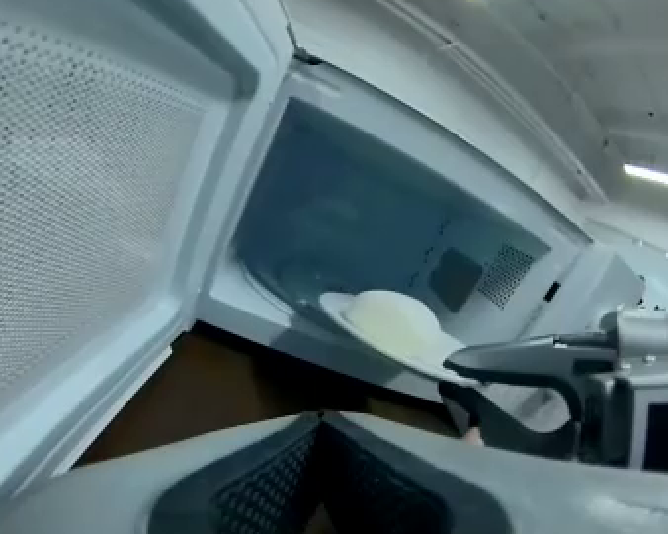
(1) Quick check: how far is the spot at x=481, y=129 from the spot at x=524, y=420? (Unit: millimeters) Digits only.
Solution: 4026
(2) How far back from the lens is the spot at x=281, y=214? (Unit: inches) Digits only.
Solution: 19.5
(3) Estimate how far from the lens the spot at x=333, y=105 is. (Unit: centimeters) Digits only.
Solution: 20.6
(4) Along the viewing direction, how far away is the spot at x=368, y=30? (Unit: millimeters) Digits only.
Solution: 2824
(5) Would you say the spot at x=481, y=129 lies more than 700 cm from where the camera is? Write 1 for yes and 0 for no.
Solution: 0
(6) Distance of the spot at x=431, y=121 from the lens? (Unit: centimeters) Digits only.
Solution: 21.3
